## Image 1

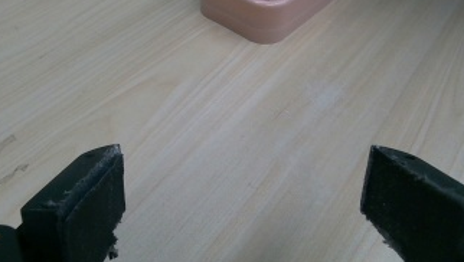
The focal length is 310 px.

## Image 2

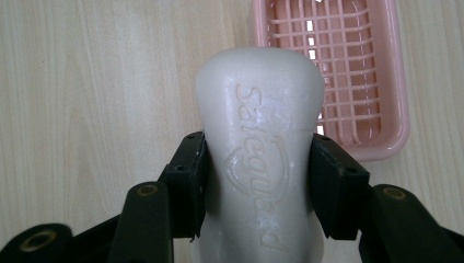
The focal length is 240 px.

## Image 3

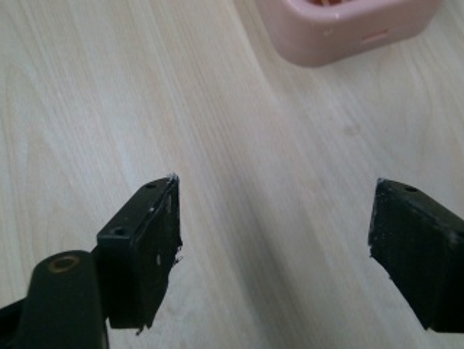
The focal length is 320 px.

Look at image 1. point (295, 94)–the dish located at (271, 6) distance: 6.9cm
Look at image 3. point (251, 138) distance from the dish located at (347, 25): 6.4cm
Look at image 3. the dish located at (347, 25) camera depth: 13.1cm
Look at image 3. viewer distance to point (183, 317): 13.9cm
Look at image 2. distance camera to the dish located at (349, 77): 16.0cm
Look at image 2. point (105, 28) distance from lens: 17.8cm
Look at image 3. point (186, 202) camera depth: 14.8cm
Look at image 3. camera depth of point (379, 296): 13.7cm
